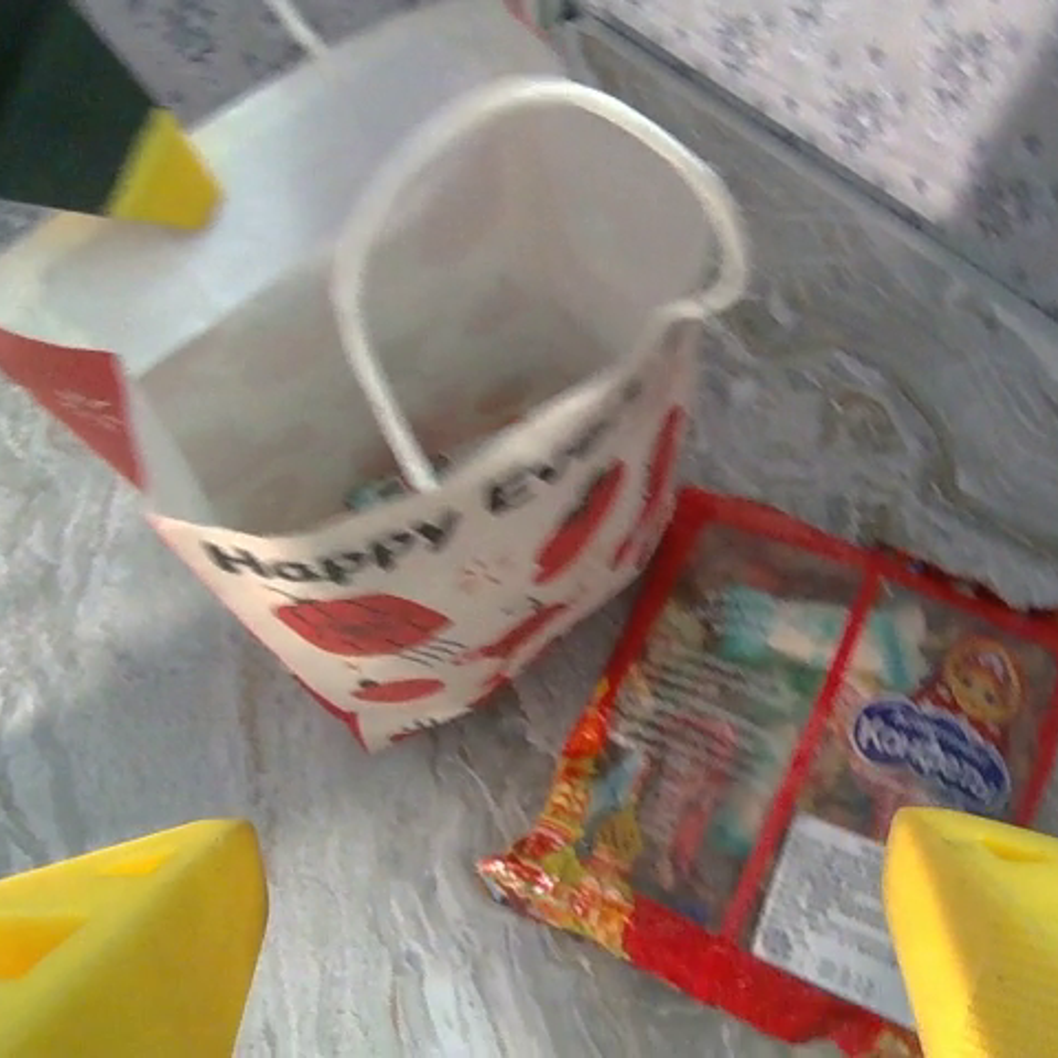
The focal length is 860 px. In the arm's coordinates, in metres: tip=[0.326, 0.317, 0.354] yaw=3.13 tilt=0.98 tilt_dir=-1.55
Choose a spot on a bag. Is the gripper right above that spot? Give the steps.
Bag: at (369, 479)
Spot straight below the gripper: (615, 991)
Offset right in the image ~ -0.122 m
Offset up in the image ~ 0.249 m
Image right, in the arm's axes = (cos(yaw), sin(yaw)) = (cos(3.13), sin(3.13)) = (-1.000, 0.012)
Image up, in the arm's axes = (-sin(yaw), cos(yaw)) = (-0.012, -1.000)
Move = offset right * image right + offset up * image up = -0.122 * (-1.000, 0.012) + 0.249 * (-0.012, -1.000) = (0.119, -0.250) m
Goal = tip + move = (0.326, 0.317) + (0.119, -0.250) = (0.445, 0.067) m
Distance to move = sqrt(0.119**2 + (-0.250)**2) = 0.277 m
Lined up (within 0.02 m)? 0.277 >= 0.02, so no
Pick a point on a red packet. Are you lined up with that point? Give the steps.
Red packet: at (805, 684)
Spot straight below the gripper: (615, 991)
Offset right in the image ~ 0.094 m
Offset up in the image ~ 0.121 m
Image right, in the arm's axes = (cos(yaw), sin(yaw)) = (cos(3.13), sin(3.13)) = (-1.000, 0.012)
Image up, in the arm's axes = (-sin(yaw), cos(yaw)) = (-0.012, -1.000)
Move = offset right * image right + offset up * image up = 0.094 * (-1.000, 0.012) + 0.121 * (-0.012, -1.000) = (-0.095, -0.120) m
Goal = tip + move = (0.326, 0.317) + (-0.095, -0.120) = (0.231, 0.197) m
Distance to move = sqrt((-0.095)**2 + (-0.120)**2) = 0.153 m
Lined up (within 0.02 m)? 0.153 >= 0.02, so no
